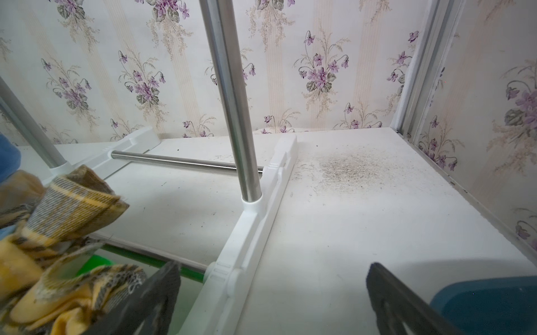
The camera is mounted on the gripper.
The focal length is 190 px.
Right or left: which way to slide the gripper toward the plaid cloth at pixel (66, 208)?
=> Left.
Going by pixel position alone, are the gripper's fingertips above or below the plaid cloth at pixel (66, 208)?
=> Below.
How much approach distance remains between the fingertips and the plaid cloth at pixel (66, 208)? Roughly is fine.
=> Approx. 3 cm.
